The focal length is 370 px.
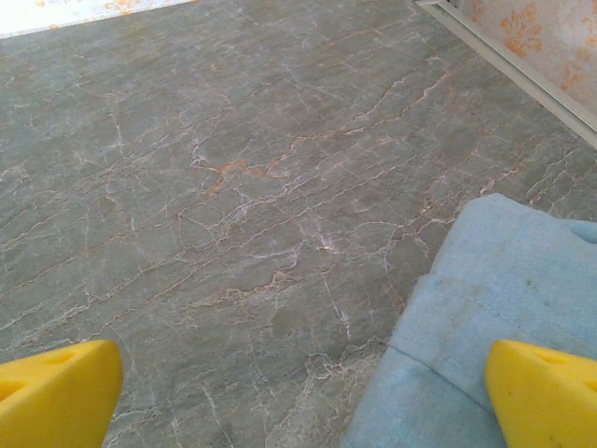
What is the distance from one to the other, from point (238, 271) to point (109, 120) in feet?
0.540

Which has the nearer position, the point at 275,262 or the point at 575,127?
the point at 275,262

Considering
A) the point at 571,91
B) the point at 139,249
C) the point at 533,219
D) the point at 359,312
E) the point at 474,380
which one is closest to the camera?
the point at 474,380

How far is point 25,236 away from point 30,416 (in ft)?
0.558

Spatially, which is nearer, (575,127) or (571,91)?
(575,127)

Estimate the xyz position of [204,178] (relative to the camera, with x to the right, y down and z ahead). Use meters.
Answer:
(-0.057, -0.025, 0.215)

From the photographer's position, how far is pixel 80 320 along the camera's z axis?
0.540 ft

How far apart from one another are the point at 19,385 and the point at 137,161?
0.181 metres

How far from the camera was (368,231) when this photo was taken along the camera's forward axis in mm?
184

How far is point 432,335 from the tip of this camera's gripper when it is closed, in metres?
0.042

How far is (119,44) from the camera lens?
1.073 feet

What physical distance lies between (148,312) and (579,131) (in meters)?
0.261

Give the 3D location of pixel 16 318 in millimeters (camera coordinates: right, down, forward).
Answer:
(-133, 45, 168)

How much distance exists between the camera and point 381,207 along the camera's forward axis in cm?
19.3

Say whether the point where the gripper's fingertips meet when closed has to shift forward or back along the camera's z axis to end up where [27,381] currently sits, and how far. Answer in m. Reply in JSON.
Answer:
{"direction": "back", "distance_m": 0.024}

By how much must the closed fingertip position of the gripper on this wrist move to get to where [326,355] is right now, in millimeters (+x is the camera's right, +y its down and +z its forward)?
(9, 19, 55)

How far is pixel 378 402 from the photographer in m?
0.106

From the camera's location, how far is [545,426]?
72mm

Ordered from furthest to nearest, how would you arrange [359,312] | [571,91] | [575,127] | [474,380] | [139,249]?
[571,91] → [575,127] → [139,249] → [359,312] → [474,380]

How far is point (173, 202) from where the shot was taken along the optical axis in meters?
0.205

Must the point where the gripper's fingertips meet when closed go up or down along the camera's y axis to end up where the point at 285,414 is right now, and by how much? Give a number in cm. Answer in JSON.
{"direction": "down", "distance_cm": 3.7}

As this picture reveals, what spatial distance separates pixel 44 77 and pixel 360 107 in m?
0.263

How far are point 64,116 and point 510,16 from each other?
410mm

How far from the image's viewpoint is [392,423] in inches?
3.87

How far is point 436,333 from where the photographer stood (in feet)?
0.357

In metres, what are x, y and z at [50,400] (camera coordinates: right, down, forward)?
(-0.048, 0.034, 0.069)

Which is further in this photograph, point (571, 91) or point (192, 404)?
point (571, 91)
